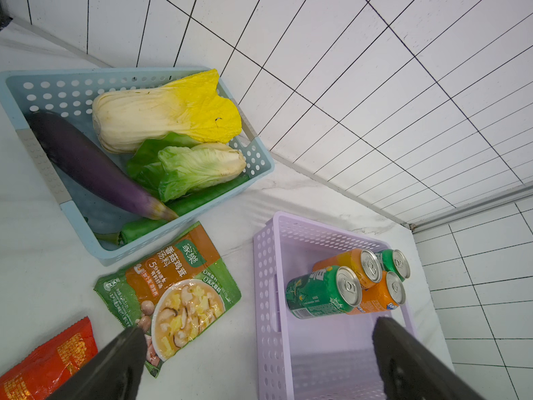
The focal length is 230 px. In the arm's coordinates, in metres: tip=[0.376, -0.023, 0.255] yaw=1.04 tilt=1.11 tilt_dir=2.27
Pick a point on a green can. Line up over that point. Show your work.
Green can: pixel (326, 292)
Where the gripper would land: (133, 343)
Gap right in the picture: about 0.225 m
Gap up in the picture: about 0.060 m
Picture right, in the arm's axes = (cos(yaw), sin(yaw)) = (cos(1.04), sin(1.04)) = (0.506, 0.862)
Picture up, in the arm's axes = (-sin(yaw), cos(yaw)) = (-0.862, 0.506)
Move = gap right * picture right + gap up * picture up = 0.225 * (0.506, 0.862) + 0.060 * (-0.862, 0.506) = (0.062, 0.224) m
Target = tip + move = (0.376, -0.023) + (0.062, 0.224) = (0.438, 0.201) m
Length of the move = sqrt(0.062^2 + 0.224^2) = 0.232 m
Lined up already (within 0.02 m)? 0.232 >= 0.02, so no
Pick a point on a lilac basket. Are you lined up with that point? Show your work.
Lilac basket: pixel (317, 365)
Where the gripper would land: (133, 343)
Gap right in the picture: about 0.301 m
Gap up in the picture: about -0.029 m
Picture right, in the arm's axes = (cos(yaw), sin(yaw)) = (cos(1.04), sin(1.04)) = (0.506, 0.862)
Picture up, in the arm's axes = (-sin(yaw), cos(yaw)) = (-0.862, 0.506)
Move = gap right * picture right + gap up * picture up = 0.301 * (0.506, 0.862) + (-0.029) * (-0.862, 0.506) = (0.177, 0.245) m
Target = tip + move = (0.376, -0.023) + (0.177, 0.245) = (0.553, 0.222) m
Length of the move = sqrt(0.177^2 + 0.245^2) = 0.302 m
Lined up (within 0.02 m)? 0.302 >= 0.02, so no
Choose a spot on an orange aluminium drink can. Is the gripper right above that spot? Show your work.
Orange aluminium drink can: pixel (360, 259)
Where the gripper would land: (133, 343)
Gap right in the picture: about 0.303 m
Gap up in the picture: about 0.114 m
Picture right, in the arm's axes = (cos(yaw), sin(yaw)) = (cos(1.04), sin(1.04)) = (0.506, 0.862)
Picture up, in the arm's axes = (-sin(yaw), cos(yaw)) = (-0.862, 0.506)
Move = gap right * picture right + gap up * picture up = 0.303 * (0.506, 0.862) + 0.114 * (-0.862, 0.506) = (0.055, 0.319) m
Target = tip + move = (0.376, -0.023) + (0.055, 0.319) = (0.431, 0.296) m
Length of the move = sqrt(0.055^2 + 0.319^2) = 0.324 m
Lined up (within 0.02 m)? 0.324 >= 0.02, so no
